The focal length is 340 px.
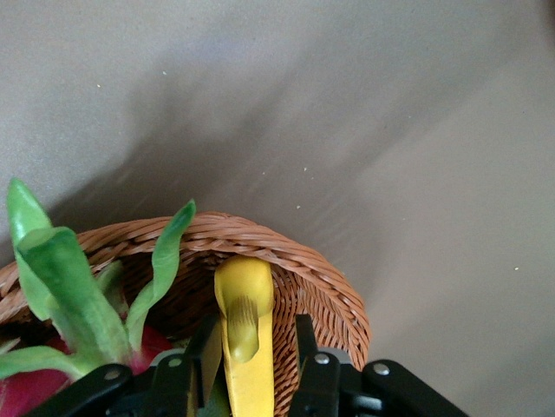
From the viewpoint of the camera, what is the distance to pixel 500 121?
0.245 m

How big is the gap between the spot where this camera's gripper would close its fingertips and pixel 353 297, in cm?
7.2

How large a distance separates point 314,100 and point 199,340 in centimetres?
15.5

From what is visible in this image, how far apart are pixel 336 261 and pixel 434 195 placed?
9.5cm

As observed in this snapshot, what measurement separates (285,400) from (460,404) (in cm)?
29.2

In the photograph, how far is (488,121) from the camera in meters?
0.243

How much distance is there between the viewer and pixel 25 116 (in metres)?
0.188

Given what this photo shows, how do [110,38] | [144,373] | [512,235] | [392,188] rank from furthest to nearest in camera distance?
[512,235]
[392,188]
[110,38]
[144,373]

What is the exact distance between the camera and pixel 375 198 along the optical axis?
0.257m

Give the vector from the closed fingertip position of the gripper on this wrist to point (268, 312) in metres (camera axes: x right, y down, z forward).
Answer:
(0.005, -0.003, 0.024)

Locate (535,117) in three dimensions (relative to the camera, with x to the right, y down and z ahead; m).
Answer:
(0.191, -0.069, 0.249)

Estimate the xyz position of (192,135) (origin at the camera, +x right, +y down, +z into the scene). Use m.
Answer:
(-0.055, -0.046, 0.210)

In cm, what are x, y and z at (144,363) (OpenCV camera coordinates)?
(-7.2, 8.2, 17.7)

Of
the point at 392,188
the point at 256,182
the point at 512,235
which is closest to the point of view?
the point at 256,182

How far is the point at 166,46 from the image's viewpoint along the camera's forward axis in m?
0.185

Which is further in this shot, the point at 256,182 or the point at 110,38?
the point at 256,182

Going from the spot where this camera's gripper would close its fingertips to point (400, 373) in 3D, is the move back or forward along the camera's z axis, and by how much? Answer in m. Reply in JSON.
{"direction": "back", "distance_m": 0.058}

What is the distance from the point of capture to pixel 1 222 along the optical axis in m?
0.213

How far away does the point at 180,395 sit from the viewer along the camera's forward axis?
9.1 cm

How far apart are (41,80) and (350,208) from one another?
0.694ft

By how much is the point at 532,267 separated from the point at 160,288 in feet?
1.156

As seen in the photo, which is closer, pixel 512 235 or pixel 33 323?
pixel 33 323

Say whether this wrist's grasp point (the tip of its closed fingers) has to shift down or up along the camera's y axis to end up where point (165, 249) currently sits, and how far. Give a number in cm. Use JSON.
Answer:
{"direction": "up", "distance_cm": 4.3}

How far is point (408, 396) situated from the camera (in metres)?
0.095

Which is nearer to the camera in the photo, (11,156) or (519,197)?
(11,156)

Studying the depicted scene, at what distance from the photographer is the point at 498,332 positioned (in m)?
0.372

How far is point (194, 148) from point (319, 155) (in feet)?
0.275
